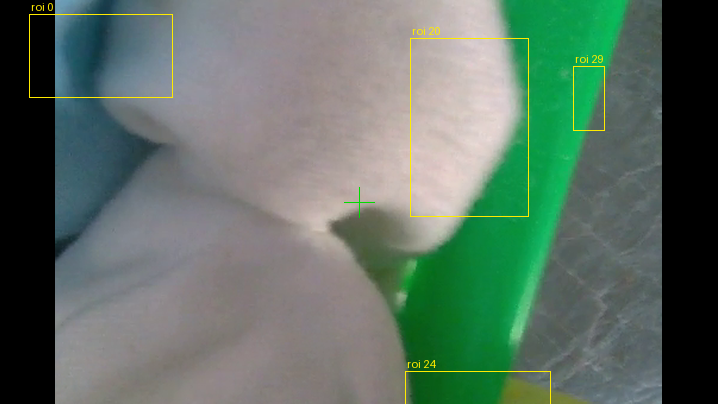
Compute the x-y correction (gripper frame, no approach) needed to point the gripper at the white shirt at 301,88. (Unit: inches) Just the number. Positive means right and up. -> -0.3, 2.3
